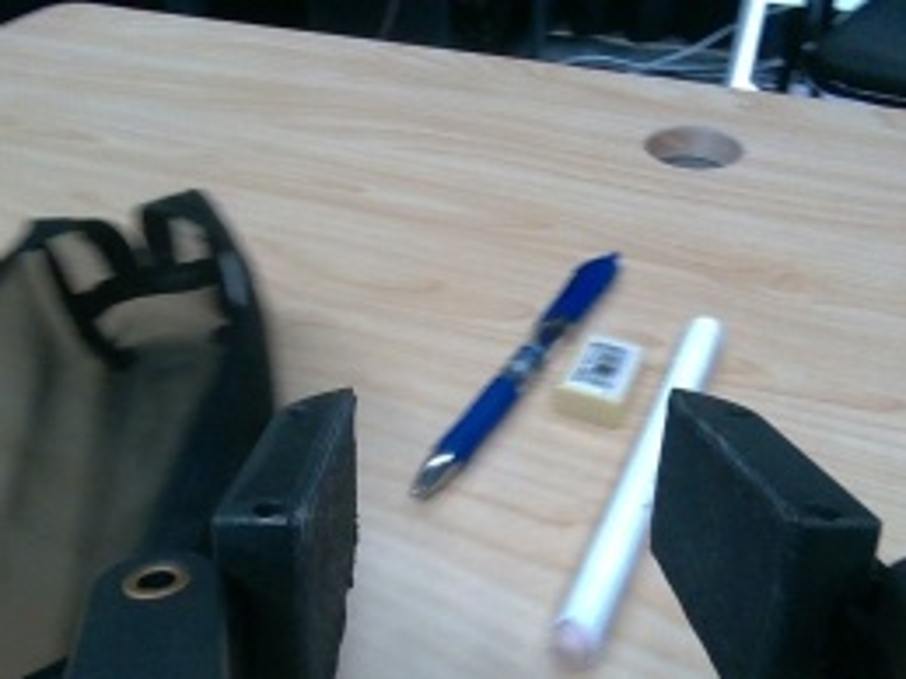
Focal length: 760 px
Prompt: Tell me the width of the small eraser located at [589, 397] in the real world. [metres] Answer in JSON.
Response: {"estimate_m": 0.018}

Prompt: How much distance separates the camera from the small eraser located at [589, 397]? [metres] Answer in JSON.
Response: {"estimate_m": 0.252}

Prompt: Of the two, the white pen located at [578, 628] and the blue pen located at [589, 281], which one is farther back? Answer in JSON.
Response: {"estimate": "blue pen"}

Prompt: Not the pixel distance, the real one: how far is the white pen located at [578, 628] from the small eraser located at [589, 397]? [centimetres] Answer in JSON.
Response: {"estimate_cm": 8.6}

